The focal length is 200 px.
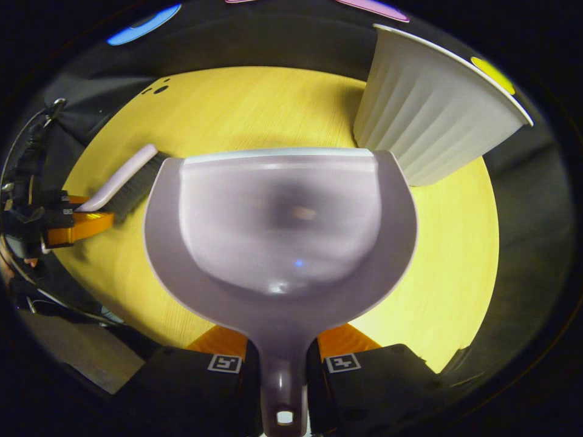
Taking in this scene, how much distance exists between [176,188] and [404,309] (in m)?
0.33

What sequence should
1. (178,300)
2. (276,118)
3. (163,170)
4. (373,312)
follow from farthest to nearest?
(276,118)
(373,312)
(163,170)
(178,300)

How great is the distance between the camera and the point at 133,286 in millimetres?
218

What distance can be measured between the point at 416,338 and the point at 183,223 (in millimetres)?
361

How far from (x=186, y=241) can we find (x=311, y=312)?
4.83 inches

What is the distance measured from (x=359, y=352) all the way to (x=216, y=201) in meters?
0.16

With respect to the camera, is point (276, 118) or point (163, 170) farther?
point (276, 118)

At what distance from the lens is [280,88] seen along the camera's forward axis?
35.5cm

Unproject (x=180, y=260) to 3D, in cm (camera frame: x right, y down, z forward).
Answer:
(-8.8, 3.7, 13.3)

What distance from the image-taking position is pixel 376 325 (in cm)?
20.7

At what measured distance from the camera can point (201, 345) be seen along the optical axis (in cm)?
7.7

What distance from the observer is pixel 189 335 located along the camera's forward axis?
0.20 metres

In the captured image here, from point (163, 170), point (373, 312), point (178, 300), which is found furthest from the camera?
point (373, 312)

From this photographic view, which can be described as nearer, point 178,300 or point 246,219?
point 178,300

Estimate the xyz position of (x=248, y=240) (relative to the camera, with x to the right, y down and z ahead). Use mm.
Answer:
(-35, 21, 155)

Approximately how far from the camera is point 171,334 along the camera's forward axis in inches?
7.70

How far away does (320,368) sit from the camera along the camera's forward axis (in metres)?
0.06

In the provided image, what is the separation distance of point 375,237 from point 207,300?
0.14 metres

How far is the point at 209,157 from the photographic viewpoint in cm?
15.8

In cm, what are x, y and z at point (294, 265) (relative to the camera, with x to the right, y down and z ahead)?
(0.3, 4.2, 15.0)

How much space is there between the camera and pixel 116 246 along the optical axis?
0.782 ft

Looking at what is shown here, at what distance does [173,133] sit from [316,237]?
37.4cm
